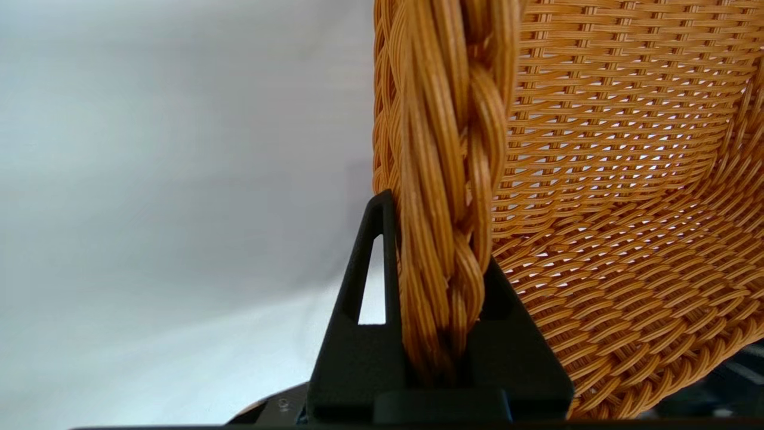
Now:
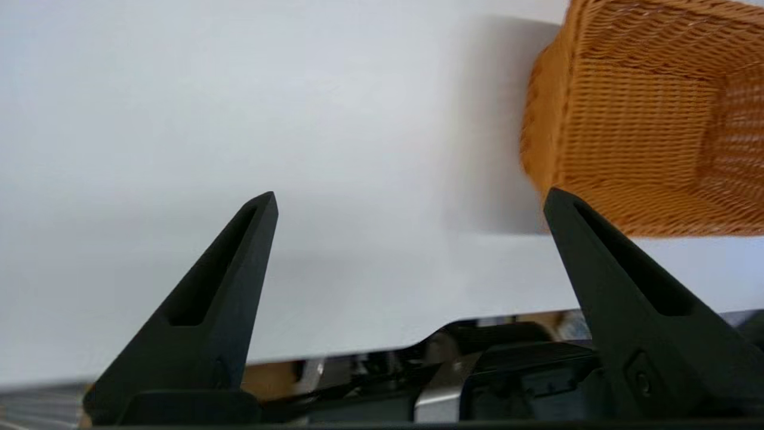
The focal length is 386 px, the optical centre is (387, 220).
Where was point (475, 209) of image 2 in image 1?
[266, 263]
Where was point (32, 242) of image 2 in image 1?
out of view
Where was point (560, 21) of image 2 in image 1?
out of view
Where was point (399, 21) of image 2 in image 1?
out of view
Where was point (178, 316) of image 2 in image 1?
on the gripper
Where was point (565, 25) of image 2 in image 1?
out of view
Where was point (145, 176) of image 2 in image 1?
out of view
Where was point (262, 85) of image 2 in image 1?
out of view
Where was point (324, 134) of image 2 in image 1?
out of view
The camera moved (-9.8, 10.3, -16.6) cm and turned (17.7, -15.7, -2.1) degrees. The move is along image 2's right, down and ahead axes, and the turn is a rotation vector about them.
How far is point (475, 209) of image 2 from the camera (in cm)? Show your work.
Same point in image 1: (266, 263)
Lens distortion: small
Without the rotation = (266, 263) rotated by (-17.7, 15.7, 2.1) degrees = (367, 385)
Shift in y = 385 - 209 = 176 px
Pixels from centre = 385 - 220 = 165 px
Depth = (focal length * move down - pixels from centre * move ahead) / shift = (386 * 10.3 - 165 * (-16.6)) / 176 = (3975.8 - (-2739)) / 176 = 6714.8 / 176 = 38.2 cm
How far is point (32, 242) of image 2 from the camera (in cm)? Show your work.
Same point in image 1: out of view, so can't triangulate
Estimated depth: about 28.8 cm
